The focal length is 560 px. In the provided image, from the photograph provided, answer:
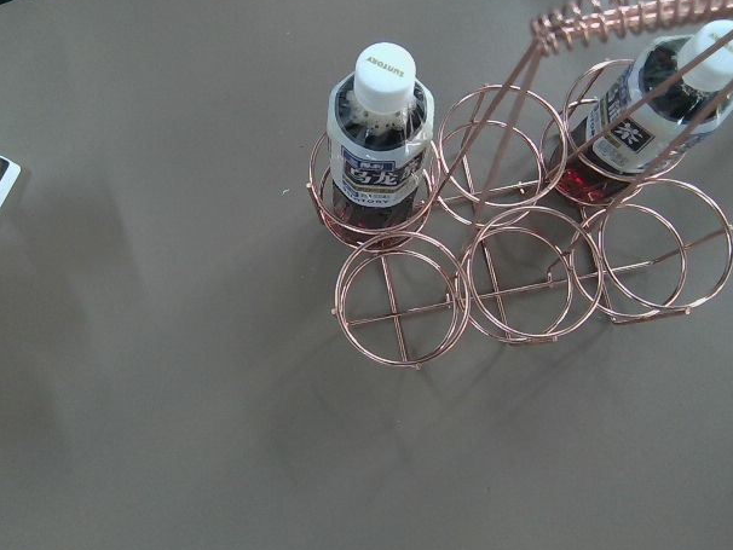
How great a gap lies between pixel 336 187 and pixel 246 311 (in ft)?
0.48

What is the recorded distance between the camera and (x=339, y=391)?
0.46 m

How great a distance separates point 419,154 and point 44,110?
0.38 m

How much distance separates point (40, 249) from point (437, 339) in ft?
1.13

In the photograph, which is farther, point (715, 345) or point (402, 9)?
point (402, 9)

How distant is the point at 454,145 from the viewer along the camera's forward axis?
0.49 meters

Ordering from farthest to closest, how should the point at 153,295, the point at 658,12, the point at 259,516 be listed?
the point at 153,295
the point at 259,516
the point at 658,12

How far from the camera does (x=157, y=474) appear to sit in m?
0.45

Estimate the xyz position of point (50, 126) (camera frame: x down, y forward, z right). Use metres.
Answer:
(-0.133, 0.500, -0.282)

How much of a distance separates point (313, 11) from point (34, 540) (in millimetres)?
505

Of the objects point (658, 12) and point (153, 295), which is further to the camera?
point (153, 295)

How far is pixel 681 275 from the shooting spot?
429mm

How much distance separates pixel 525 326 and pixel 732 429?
0.596 feet

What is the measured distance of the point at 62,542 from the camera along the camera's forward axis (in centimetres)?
43.7

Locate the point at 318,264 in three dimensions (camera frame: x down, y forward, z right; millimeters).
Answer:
(-9, 476, -40)

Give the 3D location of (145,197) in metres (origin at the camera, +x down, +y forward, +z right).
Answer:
(-0.067, 0.487, -0.191)

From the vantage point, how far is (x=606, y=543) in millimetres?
434

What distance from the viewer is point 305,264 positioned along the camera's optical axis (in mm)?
476

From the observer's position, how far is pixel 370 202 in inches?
14.40

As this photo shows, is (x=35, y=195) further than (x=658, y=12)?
Yes

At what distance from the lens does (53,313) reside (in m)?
0.47

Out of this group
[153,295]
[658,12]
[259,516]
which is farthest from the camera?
[153,295]

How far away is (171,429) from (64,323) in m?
0.13
